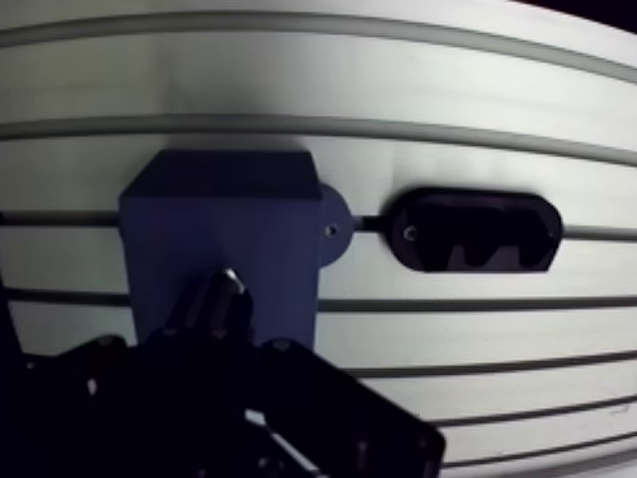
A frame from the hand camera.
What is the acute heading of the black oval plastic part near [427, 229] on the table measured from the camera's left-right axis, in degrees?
8
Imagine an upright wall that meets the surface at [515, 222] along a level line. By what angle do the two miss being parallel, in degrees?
16
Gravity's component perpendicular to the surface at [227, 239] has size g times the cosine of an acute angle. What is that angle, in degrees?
1
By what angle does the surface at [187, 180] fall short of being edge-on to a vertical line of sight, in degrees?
0
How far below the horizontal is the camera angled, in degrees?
65
